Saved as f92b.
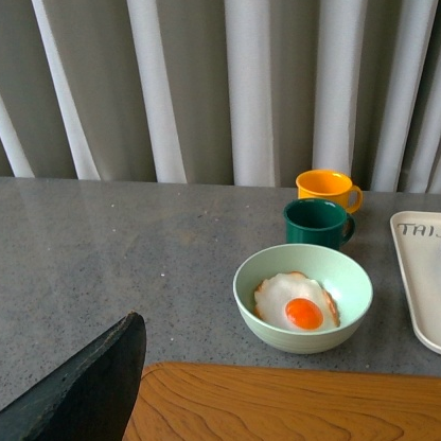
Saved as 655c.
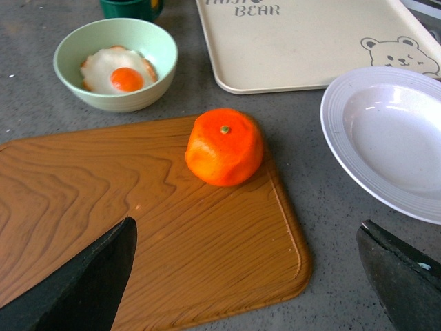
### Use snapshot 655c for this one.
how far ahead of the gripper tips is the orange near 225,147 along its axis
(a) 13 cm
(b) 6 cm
a

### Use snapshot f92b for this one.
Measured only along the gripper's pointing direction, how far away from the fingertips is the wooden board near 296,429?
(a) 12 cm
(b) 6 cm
a

